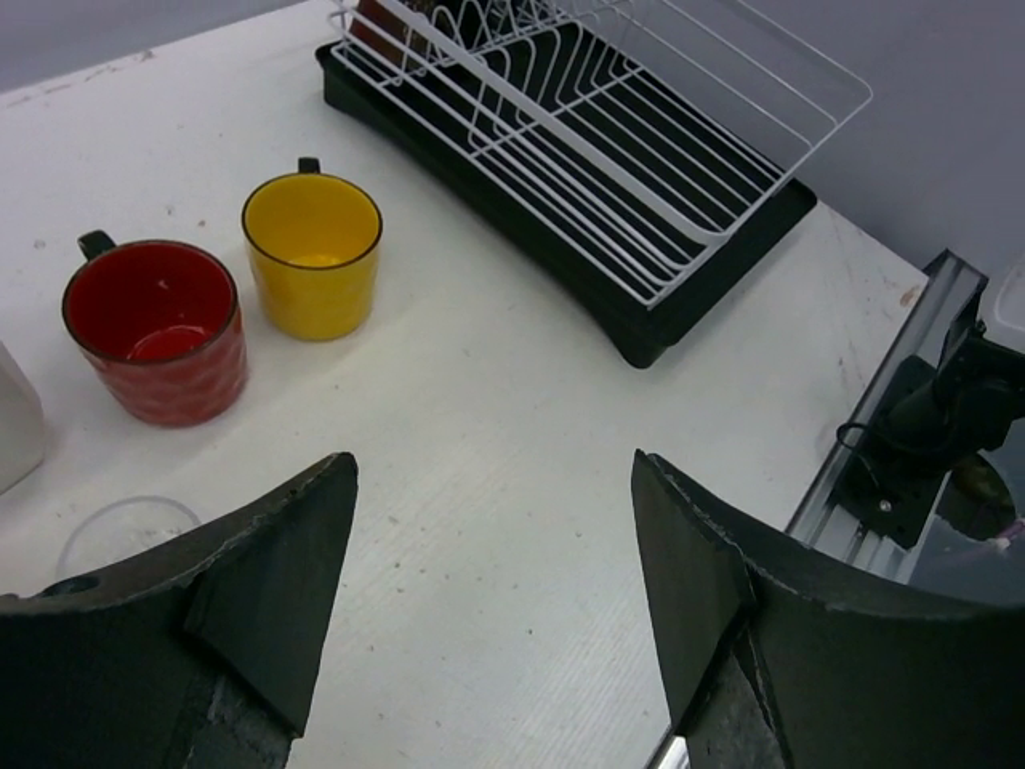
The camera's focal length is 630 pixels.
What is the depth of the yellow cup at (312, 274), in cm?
45.4
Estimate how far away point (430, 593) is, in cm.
38.5
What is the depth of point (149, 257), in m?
0.372
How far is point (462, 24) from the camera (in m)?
0.580
